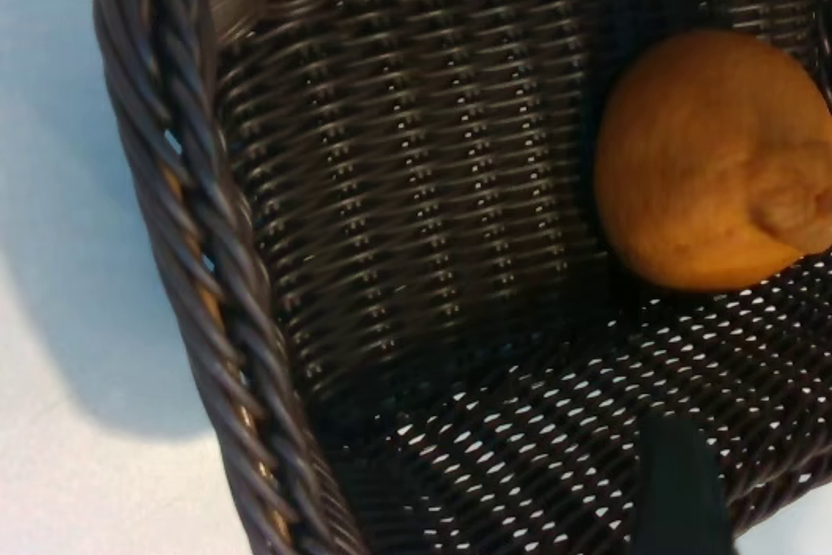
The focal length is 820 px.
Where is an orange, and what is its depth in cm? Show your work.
Pixel: (720, 163)
Endpoints: (659, 44), (766, 278)
Size in the image = √((766 - 659)² + (278 - 44)²) = 257 px
Physical size ≈ 5.7 cm
Distance from the camera = focal length · physical size / size in the image = 820 · 5.7 / 257 = 18.2 cm
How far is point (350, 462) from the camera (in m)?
0.172
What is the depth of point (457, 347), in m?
0.187
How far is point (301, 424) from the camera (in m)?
0.123
